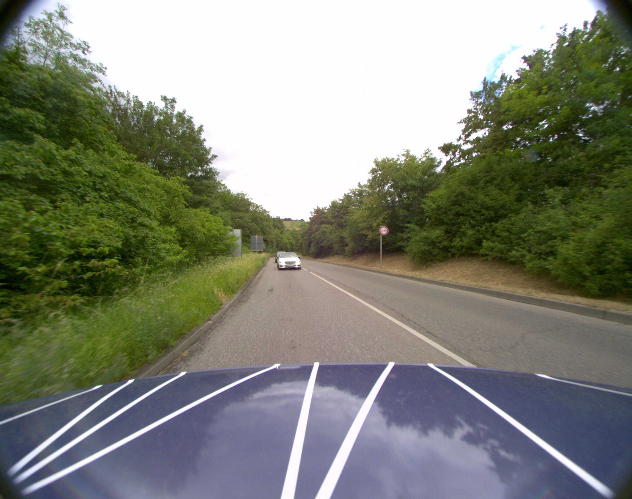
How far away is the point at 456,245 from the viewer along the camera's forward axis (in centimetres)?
1036

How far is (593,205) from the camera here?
19.9ft

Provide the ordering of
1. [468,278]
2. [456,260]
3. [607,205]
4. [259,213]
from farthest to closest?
[259,213] → [456,260] → [468,278] → [607,205]

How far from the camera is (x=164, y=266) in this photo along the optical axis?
6561 mm

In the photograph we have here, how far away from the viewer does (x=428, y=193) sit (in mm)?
14356

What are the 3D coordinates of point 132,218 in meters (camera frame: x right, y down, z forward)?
(-4.69, -0.83, 5.62)

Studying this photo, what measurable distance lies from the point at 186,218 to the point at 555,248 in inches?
542

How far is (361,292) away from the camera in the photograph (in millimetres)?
8361

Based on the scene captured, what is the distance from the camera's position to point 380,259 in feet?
61.5

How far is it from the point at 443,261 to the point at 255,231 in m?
50.5

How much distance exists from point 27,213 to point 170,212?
6175mm

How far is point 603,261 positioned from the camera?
195 inches

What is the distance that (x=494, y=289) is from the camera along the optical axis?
7.54 m

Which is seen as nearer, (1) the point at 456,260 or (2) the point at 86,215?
(2) the point at 86,215

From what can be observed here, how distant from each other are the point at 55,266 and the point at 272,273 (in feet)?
42.3

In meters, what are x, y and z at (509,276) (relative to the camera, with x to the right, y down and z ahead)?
(7.01, 0.88, 8.10)

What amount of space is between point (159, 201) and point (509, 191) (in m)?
14.0

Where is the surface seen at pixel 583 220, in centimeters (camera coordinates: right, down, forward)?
(717, -86, 599)

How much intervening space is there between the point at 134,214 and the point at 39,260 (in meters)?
2.22

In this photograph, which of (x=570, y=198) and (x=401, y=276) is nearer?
(x=570, y=198)

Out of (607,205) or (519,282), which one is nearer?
(607,205)

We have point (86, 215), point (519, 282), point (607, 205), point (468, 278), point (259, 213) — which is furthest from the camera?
point (259, 213)

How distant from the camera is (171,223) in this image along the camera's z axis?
10.8m
